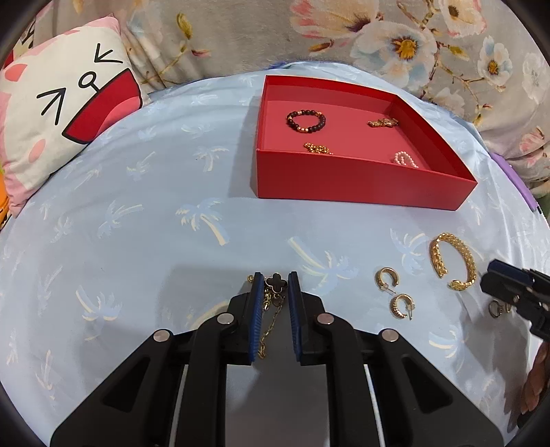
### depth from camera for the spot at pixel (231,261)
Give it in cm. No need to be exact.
14

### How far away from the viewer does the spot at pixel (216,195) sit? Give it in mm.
179

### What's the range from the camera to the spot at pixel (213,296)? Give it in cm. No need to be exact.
12

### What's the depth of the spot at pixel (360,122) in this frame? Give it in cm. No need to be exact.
29

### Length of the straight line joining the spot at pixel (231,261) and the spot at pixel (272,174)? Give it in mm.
71

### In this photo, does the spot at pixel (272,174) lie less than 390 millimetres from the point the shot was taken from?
Yes.

